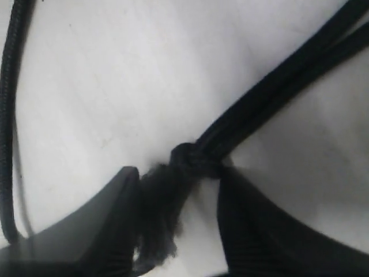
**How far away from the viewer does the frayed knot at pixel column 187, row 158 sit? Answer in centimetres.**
12.4 centimetres

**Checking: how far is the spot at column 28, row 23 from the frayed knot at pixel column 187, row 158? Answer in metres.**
0.112 metres

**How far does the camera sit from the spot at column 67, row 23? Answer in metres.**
0.143 metres

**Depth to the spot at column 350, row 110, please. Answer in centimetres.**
10.7 centimetres

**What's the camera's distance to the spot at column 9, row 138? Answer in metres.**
0.177 metres

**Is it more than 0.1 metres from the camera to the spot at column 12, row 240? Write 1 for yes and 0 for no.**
1

